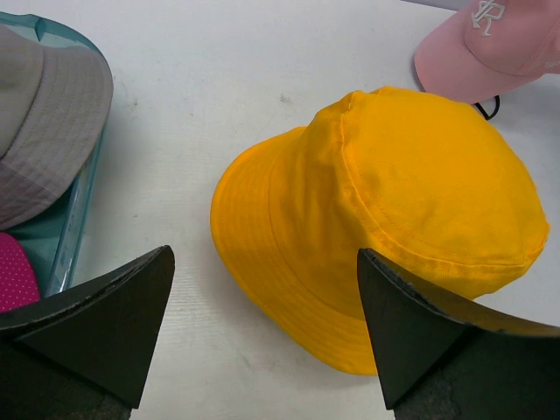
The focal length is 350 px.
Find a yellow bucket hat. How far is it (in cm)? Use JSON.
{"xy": [385, 210], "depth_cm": 17.7}
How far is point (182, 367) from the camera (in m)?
0.32
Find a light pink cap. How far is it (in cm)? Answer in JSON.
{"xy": [489, 48], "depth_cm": 46.7}
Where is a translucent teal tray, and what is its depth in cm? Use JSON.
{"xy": [83, 201], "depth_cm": 27.6}
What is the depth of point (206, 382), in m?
0.32
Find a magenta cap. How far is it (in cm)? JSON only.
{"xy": [14, 272], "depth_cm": 25.4}
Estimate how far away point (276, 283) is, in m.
0.25
